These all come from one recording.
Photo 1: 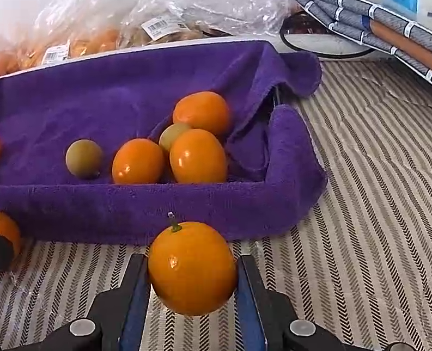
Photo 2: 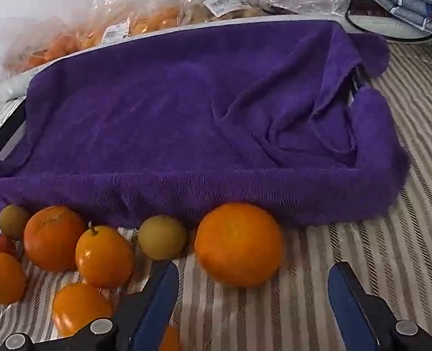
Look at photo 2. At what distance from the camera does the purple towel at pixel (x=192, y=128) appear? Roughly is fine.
223 mm.
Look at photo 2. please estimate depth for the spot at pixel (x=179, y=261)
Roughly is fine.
157 mm.
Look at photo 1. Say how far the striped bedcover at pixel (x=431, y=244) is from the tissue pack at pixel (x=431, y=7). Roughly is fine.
273 mm.
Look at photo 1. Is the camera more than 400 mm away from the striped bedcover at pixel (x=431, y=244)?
No.
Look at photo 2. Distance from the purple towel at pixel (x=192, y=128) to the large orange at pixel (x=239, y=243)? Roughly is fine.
117 mm.
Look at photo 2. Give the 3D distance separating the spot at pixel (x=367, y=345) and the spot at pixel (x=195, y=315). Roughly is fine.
89 mm.
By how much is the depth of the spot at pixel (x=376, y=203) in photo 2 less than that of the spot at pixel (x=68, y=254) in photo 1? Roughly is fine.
46 mm.
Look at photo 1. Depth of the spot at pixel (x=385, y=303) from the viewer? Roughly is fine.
136 mm.
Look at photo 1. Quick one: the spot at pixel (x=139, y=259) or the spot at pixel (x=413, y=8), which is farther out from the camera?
The spot at pixel (x=413, y=8).
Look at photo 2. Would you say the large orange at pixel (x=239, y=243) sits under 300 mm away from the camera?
Yes.
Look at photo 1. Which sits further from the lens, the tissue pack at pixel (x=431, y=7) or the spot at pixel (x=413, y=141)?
The tissue pack at pixel (x=431, y=7).
